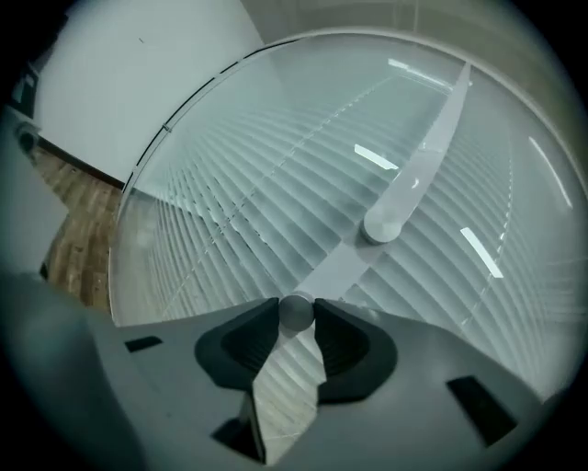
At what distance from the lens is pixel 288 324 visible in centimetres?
10.2

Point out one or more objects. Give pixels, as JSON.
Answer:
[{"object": "small round grey knob", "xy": [295, 308]}]
